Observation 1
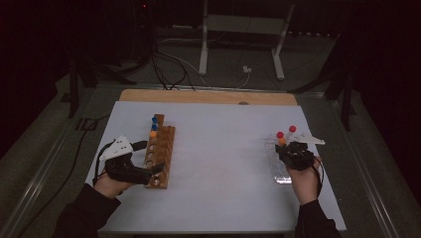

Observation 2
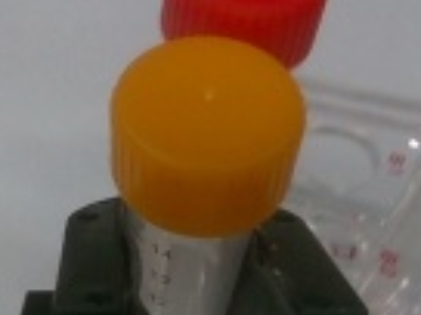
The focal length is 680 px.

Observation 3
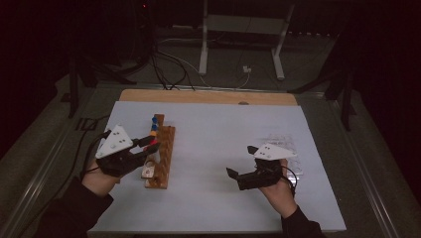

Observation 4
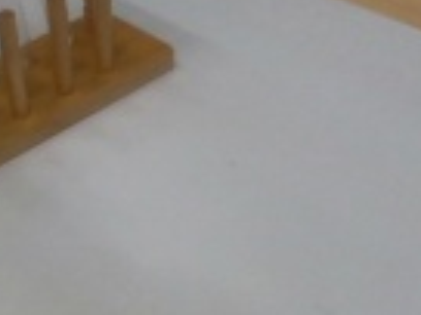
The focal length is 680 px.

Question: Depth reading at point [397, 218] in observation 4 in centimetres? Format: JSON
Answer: {"value_cm": 32.5}

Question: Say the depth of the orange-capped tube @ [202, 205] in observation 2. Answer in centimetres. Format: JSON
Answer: {"value_cm": 5.8}

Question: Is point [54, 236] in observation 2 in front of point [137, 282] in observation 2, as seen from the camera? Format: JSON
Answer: {"value": false}

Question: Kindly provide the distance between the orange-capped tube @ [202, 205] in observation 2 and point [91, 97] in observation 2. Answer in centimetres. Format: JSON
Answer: {"value_cm": 19.0}

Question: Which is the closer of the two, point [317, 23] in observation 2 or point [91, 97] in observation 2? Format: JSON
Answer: {"value": "point [317, 23] in observation 2"}

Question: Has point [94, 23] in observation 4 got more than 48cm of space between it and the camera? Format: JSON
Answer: {"value": false}

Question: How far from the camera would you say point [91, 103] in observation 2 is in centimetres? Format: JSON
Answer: {"value_cm": 24.1}

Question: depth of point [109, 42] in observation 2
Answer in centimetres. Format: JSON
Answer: {"value_cm": 26.2}

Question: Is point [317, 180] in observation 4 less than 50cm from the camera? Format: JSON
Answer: {"value": true}

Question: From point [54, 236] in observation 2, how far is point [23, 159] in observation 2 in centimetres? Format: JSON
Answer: {"value_cm": 3.3}

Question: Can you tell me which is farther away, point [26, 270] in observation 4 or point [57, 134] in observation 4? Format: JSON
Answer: {"value": "point [57, 134] in observation 4"}

